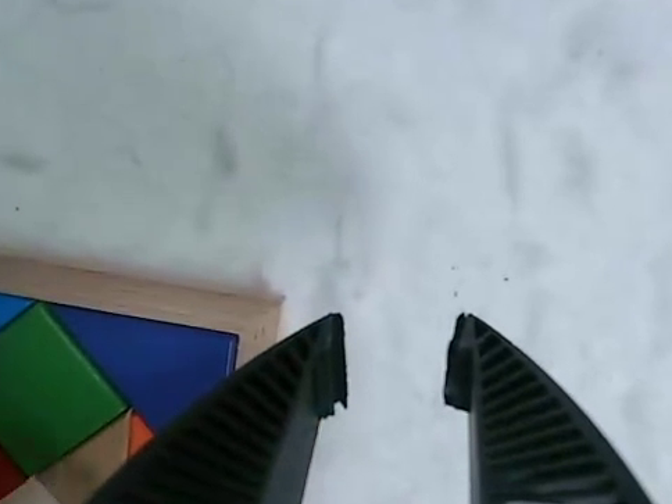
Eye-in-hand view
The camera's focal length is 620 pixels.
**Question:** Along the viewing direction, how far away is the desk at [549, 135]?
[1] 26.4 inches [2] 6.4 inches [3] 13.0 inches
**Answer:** [2]

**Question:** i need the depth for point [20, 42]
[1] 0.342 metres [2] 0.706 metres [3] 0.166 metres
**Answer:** [3]

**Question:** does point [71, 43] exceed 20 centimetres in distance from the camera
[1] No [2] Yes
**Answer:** [1]

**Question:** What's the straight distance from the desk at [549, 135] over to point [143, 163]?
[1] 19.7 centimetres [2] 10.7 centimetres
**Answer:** [2]

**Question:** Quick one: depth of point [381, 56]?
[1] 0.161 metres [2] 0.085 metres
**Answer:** [1]

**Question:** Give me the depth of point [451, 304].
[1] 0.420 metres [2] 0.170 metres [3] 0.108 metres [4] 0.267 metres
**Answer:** [2]

